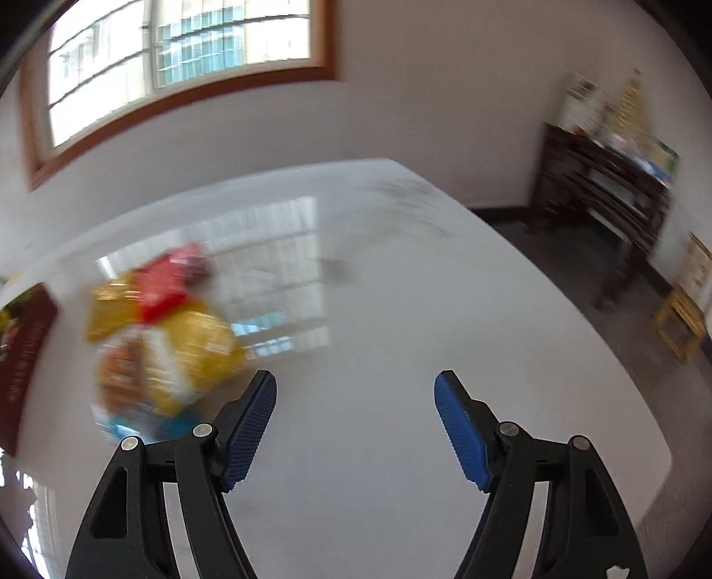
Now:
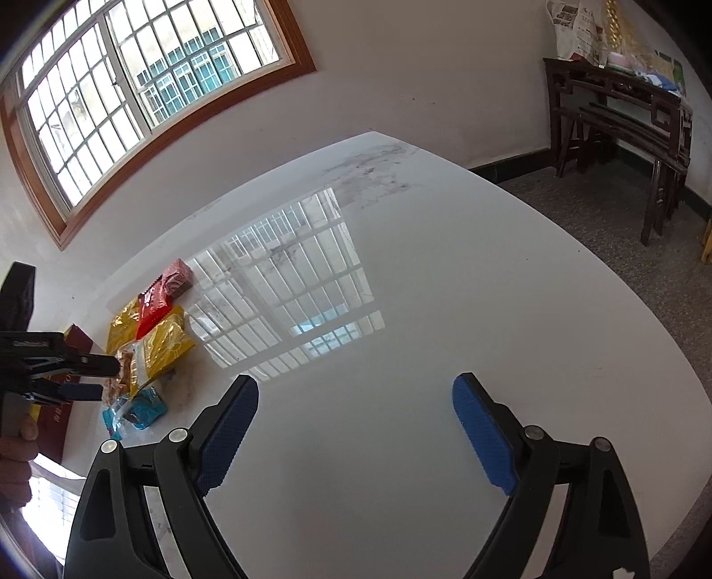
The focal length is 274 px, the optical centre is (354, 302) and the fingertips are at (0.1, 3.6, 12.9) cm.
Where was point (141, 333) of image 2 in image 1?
[149, 318]
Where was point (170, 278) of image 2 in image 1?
[184, 260]
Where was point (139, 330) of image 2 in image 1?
[145, 314]
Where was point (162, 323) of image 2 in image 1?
[187, 314]
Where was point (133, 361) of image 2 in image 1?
[147, 352]
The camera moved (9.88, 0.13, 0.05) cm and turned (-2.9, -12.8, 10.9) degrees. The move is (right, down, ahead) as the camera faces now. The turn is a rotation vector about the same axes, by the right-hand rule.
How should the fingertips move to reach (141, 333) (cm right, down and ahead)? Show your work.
In image 1: (149, 318)
Lens distortion: too large to triangulate
Estimated depth: about 23.0 cm
Right of the camera: about -23.2 cm
Down from the camera: about 3.3 cm
From the fingertips = (right, down, depth) - fingertips = (-23.2, 3.3, 23.0) - (0.1, 3.6, 12.9) = (-23.3, -0.3, 10.1) cm
Between the fingers? no
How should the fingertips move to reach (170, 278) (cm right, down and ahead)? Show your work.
In image 1: (184, 260)
Lens distortion: too large to triangulate
Estimated depth: about 25.9 cm
Right of the camera: about -20.9 cm
Down from the camera: about -2.8 cm
From the fingertips = (right, down, depth) - fingertips = (-20.9, -2.8, 25.9) - (0.1, 3.6, 12.9) = (-21.0, -6.4, 13.0) cm
Between the fingers? no
